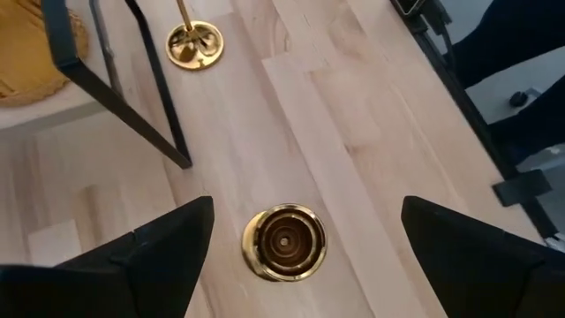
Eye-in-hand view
(1) Say whether pixel column 366, row 32 sits closer to the lens than pixel column 379, row 192 does. Answer yes or no.
Solution: No.
(2) Could you estimate how far pixel column 28, row 169 is from the camera, in inches? Digits only.
Solution: 11.2
(3) Of pixel column 134, row 193 and pixel column 494, row 155, which one is farther from the camera?
Solution: pixel column 494, row 155
(4) What's the depth to pixel column 139, row 182, in inches? Digits only.
Solution: 11.4
(5) i need the depth for pixel column 232, row 181
Use inches. Digits only.
Solution: 11.7
(6) Q: distance between pixel column 379, row 192 and pixel column 28, row 169, in inches? Digits only.
Solution: 14.2
